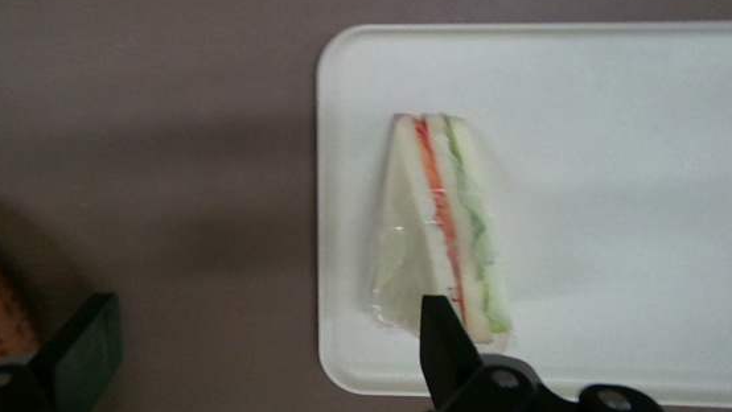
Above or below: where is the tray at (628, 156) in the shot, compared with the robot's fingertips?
The tray at (628, 156) appears above the robot's fingertips in the shot.

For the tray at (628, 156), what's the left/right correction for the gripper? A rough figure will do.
With respect to the gripper tips, the lateral displacement of the tray at (628, 156) is 227 millimeters to the right.

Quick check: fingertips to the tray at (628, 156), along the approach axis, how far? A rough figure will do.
The remaining forward travel before the fingers are even with the tray at (628, 156) is 184 millimeters.

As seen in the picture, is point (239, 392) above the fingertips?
No.

